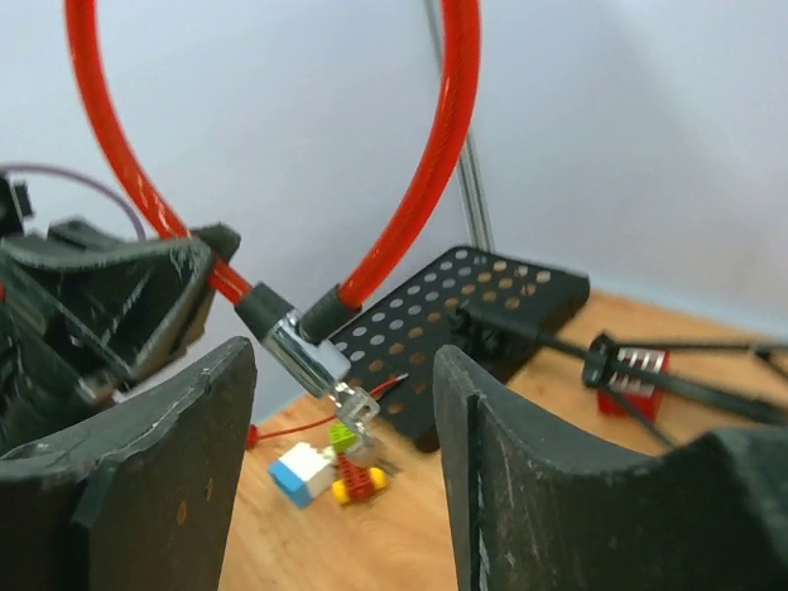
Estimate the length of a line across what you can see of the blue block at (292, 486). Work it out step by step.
True size ~ 6.9 cm
Opposite edges: (271, 465), (309, 503)
Apparent size = sqrt((309 - 271)**2 + (503 - 465)**2) = 54 px
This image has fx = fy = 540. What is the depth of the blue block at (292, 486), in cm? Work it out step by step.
Distance = focal length * true size / apparent size = 540 * 6.9 / 54 = 69.0 cm
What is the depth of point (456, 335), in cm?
80.1
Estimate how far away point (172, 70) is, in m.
0.696
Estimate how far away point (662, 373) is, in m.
0.595
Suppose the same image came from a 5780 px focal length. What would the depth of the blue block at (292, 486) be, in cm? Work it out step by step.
Distance = focal length * true size / apparent size = 5780 * 6.9 / 54 = 738.6 cm
